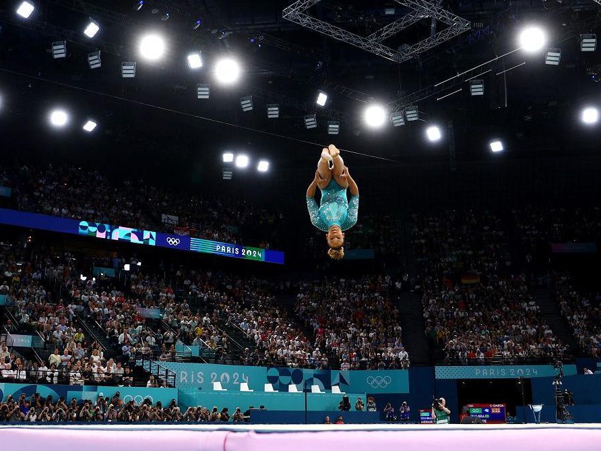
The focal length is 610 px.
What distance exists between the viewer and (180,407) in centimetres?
1880

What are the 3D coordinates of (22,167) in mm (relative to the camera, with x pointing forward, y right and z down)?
(27789, -12310, -2573)

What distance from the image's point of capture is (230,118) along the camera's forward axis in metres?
28.8

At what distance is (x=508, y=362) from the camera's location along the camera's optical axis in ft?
77.7

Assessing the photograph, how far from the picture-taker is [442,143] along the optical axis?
102 ft

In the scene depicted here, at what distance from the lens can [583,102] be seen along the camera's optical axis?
24.7 m

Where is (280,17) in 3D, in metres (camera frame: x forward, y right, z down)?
(20.33, -0.65, -6.92)

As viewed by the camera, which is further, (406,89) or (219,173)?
(219,173)

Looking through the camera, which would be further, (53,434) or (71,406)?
(71,406)

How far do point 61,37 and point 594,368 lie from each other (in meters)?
22.3

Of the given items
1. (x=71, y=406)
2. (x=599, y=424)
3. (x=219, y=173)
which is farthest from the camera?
(x=219, y=173)

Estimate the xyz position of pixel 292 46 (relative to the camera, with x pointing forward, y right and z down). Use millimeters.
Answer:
(21829, -293, -6400)

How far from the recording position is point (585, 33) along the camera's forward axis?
1835 centimetres

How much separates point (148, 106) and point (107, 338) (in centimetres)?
1134

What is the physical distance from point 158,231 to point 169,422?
13.8 meters

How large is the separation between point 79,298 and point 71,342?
160 inches

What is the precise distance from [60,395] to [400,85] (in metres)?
15.6

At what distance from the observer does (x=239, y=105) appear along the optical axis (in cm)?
2822

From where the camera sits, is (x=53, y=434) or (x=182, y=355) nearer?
(x=53, y=434)

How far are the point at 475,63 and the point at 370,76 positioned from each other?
4.64m

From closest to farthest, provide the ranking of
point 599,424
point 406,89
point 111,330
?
point 599,424
point 111,330
point 406,89

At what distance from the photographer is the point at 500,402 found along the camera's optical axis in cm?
2481

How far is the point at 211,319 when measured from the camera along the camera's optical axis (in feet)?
82.2
